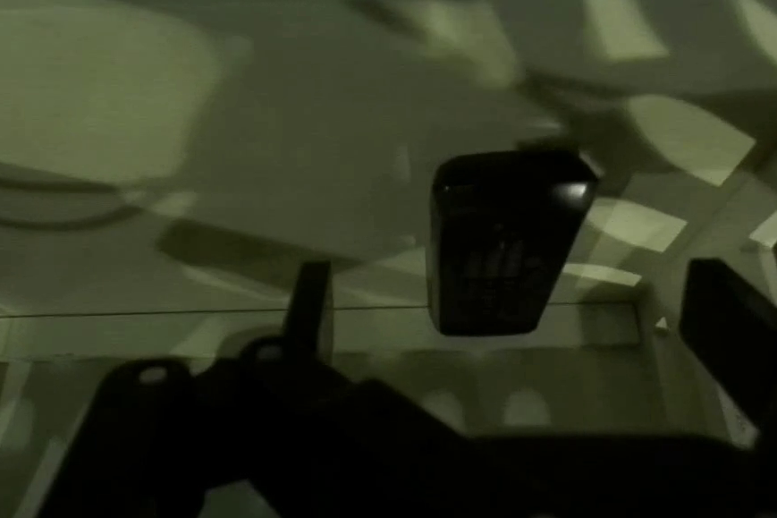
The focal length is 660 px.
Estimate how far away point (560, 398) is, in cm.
33.7
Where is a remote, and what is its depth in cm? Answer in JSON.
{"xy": [500, 246], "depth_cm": 23.7}
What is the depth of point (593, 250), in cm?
28.8
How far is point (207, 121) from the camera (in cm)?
19.8
